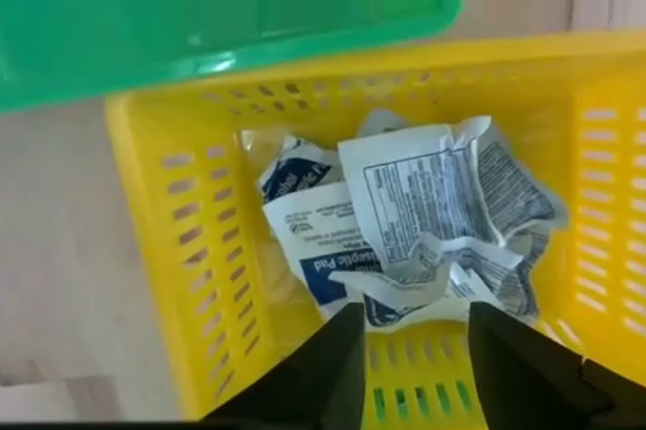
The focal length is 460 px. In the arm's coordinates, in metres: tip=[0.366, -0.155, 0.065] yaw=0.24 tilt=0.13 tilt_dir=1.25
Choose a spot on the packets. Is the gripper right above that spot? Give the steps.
Packets: pixel (407, 224)
Spot straight below the gripper: (403, 269)
Gap right in the image ≈ 0.001 m
Gap up in the image ≈ 0.016 m
Image right, in the arm's axes = (cos(yaw), sin(yaw)) = (cos(0.24), sin(0.24)) = (0.971, 0.238)
Image up, in the arm's axes = (-sin(yaw), cos(yaw)) = (-0.238, 0.971)
Move = gap right × image right + gap up × image up = 0.001 × (0.971, 0.238) + 0.016 × (-0.238, 0.971) = (-0.003, 0.016) m
Goal = tip + move = (0.366, -0.155) + (-0.003, 0.016) = (0.363, -0.139) m
Length of the move = √((-0.003)² + 0.016²) = 0.016 m
Lined up (within 0.02 m)? 0.016 < 0.02, so yes
